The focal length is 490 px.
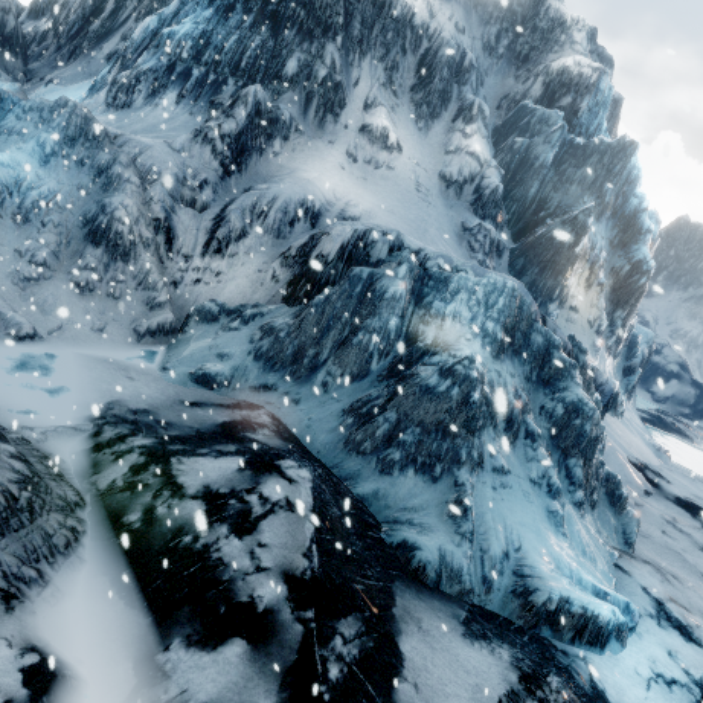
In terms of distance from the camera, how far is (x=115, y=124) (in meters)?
20.1

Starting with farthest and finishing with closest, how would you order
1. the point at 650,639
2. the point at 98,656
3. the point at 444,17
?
the point at 444,17 → the point at 650,639 → the point at 98,656

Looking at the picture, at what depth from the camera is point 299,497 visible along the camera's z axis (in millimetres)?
7441

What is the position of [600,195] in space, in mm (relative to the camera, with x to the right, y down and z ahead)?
(13672, -8509, 26778)

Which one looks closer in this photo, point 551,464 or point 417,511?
point 417,511

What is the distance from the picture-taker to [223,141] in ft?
53.6

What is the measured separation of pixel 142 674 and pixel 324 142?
21.0 metres

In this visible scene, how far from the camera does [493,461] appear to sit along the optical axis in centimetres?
1094

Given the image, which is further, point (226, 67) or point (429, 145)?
point (429, 145)

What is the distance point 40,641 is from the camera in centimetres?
518

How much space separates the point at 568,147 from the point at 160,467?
28.2 metres

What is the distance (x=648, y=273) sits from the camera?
27156 millimetres

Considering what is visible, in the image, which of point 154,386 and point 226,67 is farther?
point 226,67

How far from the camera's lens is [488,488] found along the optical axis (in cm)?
1044

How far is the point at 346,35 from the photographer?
23.4m

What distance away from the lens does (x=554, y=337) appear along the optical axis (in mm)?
13837

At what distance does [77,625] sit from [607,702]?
776 cm

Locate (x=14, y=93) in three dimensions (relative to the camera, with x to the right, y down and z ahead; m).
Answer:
(-9.30, -7.10, 13.97)

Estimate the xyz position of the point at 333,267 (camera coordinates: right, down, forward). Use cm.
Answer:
(-49, -229, 1355)

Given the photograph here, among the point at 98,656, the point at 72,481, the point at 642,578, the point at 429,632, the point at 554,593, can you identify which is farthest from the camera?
the point at 642,578

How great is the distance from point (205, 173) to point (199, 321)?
5329mm

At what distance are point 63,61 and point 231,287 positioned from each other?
26.8m

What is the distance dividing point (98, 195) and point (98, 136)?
5.55 ft
